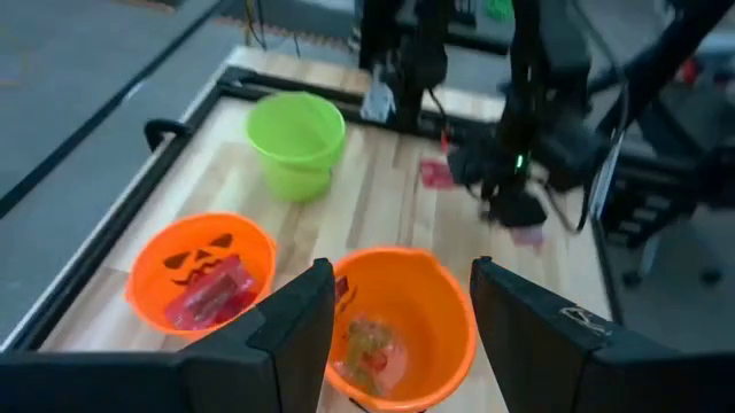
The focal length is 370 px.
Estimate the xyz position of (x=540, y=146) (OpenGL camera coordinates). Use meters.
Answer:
(0.191, 0.072, -0.418)

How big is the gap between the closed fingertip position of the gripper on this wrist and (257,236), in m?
0.36

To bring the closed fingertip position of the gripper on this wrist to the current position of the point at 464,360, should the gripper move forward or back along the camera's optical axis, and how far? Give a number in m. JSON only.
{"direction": "forward", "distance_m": 0.241}

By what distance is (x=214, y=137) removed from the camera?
668mm

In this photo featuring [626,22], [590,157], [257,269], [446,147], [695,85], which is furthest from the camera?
[626,22]

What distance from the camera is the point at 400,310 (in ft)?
1.54

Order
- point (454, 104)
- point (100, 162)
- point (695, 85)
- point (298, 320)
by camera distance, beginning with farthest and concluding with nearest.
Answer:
point (100, 162) → point (695, 85) → point (454, 104) → point (298, 320)

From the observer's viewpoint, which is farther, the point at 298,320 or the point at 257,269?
the point at 257,269

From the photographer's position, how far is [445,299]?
16.19 inches

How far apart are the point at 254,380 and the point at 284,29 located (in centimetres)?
275.2

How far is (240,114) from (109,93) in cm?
172.7

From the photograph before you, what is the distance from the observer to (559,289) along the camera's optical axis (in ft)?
1.84

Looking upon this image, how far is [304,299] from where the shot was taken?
78mm

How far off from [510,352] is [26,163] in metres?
2.18

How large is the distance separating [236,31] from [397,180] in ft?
7.56

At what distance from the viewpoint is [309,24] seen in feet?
8.26

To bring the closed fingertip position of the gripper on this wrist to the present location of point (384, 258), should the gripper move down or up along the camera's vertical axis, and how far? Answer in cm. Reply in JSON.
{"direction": "down", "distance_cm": 3.6}

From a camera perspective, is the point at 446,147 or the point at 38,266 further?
the point at 38,266

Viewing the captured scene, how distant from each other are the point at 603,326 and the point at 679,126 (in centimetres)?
165.4

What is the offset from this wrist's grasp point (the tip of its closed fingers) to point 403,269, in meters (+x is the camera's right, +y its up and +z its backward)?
(0.028, -0.049, -0.320)

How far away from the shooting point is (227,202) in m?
0.59

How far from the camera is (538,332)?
0.232ft

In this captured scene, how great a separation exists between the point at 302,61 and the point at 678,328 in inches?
67.98

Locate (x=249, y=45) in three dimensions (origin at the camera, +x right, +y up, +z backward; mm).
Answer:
(-380, 517, -1162)

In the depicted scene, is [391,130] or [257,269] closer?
[257,269]

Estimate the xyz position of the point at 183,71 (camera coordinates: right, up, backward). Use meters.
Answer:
(-1.080, 0.796, -2.124)

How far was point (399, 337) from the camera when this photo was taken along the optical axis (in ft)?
1.56
